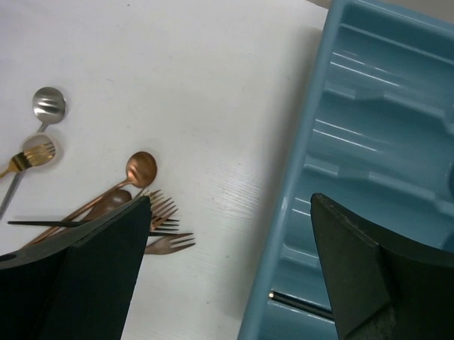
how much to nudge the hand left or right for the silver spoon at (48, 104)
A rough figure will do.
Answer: left by 264 millimetres
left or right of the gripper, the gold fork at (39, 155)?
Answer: left
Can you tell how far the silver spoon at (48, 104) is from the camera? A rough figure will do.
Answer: 413 millimetres
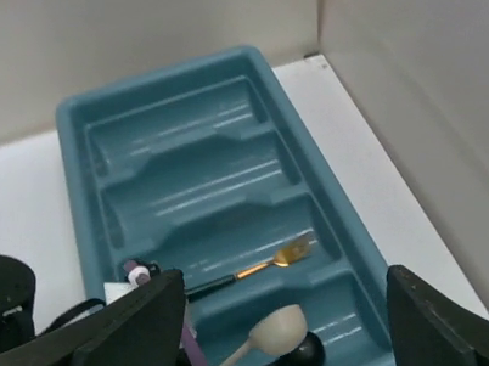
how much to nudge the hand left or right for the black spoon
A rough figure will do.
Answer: right by 10 millimetres
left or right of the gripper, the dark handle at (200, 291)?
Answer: left
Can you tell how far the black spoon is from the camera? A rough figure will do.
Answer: 508 millimetres
